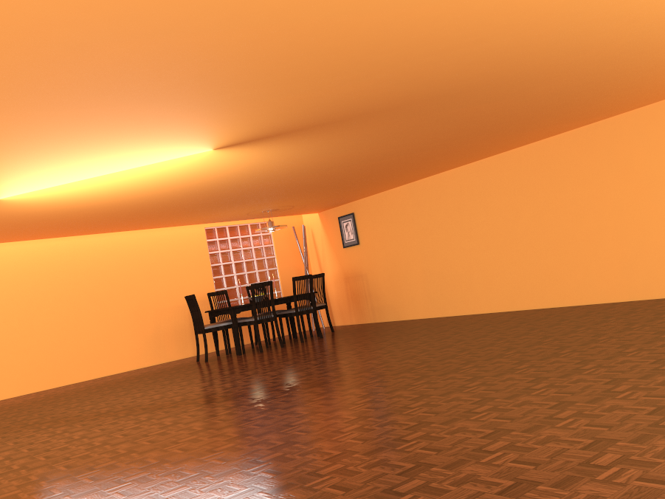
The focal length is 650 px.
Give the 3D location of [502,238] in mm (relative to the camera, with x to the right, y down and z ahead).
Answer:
(1868, -118, 7174)

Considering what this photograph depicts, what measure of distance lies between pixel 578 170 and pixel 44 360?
6292 mm

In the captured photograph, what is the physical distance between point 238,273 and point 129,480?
6716 mm

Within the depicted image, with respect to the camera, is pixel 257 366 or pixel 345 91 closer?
pixel 345 91

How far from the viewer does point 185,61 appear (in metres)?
2.85

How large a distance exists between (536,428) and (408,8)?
1732mm

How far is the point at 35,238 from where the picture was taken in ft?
24.0

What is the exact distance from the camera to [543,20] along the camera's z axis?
3102 mm

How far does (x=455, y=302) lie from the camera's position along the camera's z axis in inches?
308

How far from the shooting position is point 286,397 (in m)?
4.10

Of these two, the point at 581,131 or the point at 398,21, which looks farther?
the point at 581,131

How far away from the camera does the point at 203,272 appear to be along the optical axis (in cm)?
907

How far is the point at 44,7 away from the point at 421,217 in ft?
20.7

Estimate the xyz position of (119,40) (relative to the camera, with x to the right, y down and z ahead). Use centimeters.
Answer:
(-82, -80, 252)

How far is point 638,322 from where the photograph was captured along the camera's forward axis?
4603 mm

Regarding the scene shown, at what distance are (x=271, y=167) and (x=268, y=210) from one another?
9.67ft

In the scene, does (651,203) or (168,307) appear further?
(168,307)

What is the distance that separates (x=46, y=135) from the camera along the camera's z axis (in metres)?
3.58

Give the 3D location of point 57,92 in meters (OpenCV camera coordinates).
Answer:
(-1.23, -0.70, 2.96)

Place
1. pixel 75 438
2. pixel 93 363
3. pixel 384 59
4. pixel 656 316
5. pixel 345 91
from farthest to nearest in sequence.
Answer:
pixel 93 363
pixel 656 316
pixel 75 438
pixel 345 91
pixel 384 59

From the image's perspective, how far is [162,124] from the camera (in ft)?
12.3

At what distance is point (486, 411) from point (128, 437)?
6.74 feet

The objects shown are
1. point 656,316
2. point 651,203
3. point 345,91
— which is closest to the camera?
point 345,91
